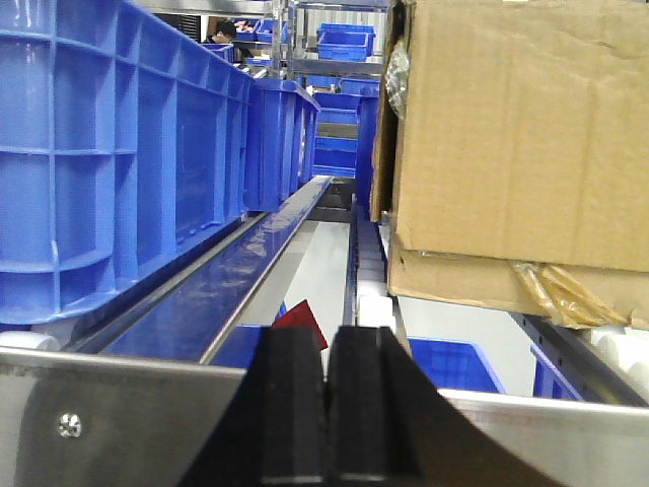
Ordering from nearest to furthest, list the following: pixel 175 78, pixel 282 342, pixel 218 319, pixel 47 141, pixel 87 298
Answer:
pixel 282 342, pixel 47 141, pixel 87 298, pixel 218 319, pixel 175 78

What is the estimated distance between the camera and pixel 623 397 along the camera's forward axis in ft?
0.857

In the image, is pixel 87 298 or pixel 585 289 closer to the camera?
pixel 87 298

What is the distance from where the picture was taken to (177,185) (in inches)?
15.17

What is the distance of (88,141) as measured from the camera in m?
0.255

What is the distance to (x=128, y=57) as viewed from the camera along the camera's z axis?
0.275 meters

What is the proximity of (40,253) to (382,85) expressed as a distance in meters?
0.222

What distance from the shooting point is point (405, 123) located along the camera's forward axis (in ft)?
1.026

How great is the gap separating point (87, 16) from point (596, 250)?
0.304 metres

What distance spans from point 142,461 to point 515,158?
0.253 m

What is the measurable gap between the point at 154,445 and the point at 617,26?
1.030 ft

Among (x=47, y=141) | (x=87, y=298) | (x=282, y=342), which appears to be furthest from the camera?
(x=87, y=298)

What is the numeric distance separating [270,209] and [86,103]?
0.414 meters

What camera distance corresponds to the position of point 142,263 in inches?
12.93

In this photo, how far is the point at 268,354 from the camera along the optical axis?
10.0cm

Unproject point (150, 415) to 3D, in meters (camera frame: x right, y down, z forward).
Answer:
(-0.059, 0.064, 0.173)

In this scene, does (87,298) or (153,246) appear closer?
(87,298)

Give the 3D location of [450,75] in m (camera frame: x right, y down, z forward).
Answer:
(0.076, -0.093, 0.304)

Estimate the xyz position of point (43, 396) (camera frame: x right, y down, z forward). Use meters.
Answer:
(-0.097, 0.058, 0.175)

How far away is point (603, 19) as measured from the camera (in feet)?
0.943

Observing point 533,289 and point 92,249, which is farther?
point 533,289

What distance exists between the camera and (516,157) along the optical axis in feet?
1.001

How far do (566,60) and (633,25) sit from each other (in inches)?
1.52
